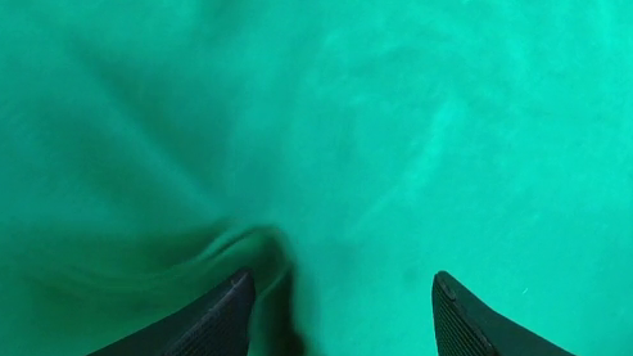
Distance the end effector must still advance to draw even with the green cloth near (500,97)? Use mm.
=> about 109mm
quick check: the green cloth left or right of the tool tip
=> right
